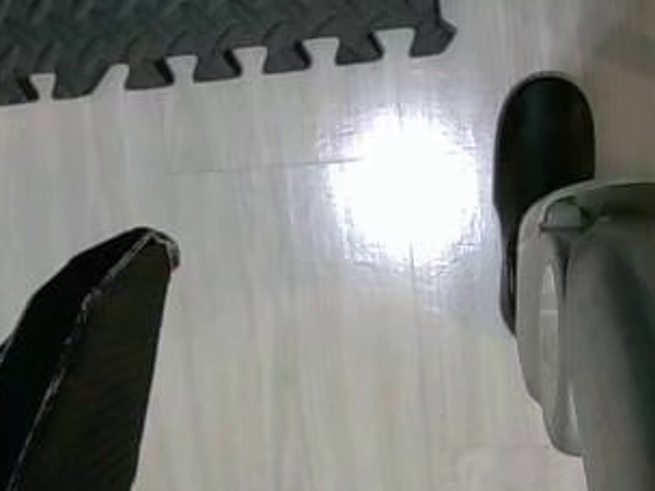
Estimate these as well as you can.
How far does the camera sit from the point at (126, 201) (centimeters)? Roughly 69.4 cm from the viewpoint.
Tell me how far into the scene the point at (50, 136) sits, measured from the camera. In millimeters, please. Maybe 694 mm.
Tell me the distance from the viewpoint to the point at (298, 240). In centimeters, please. It's roughly 67.5 cm from the lens.
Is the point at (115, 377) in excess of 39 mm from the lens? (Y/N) Y
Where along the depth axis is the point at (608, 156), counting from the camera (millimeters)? About 612 mm.
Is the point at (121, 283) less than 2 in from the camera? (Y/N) N
